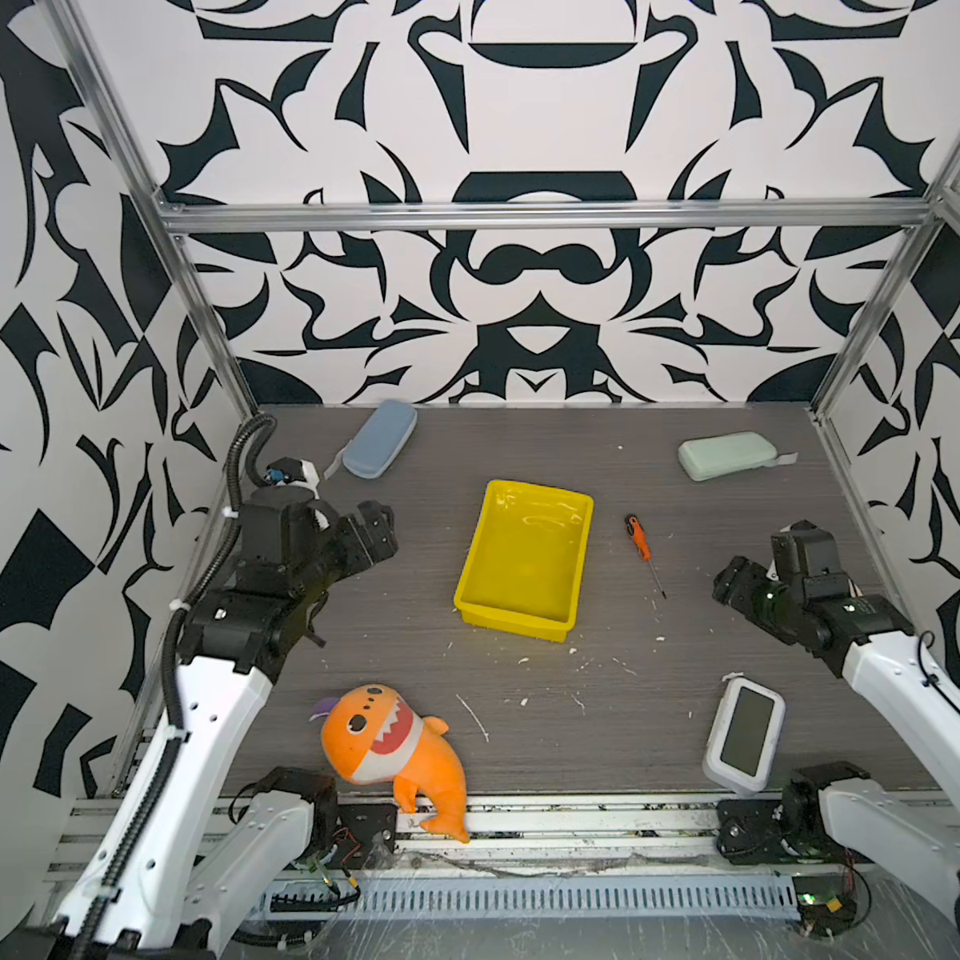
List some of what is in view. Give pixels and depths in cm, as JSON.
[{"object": "white tablet device", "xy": [747, 721], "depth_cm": 80.3}]
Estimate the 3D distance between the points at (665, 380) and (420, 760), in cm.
84.9
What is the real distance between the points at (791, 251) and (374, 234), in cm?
70.1
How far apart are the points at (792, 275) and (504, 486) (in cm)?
62.6
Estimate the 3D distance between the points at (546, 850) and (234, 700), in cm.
48.1
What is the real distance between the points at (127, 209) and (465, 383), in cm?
62.4
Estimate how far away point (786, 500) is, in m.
1.125
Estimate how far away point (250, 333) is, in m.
1.148
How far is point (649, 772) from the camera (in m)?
0.804
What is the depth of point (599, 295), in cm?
109.2
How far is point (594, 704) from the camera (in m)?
0.863
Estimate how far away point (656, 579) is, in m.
0.985
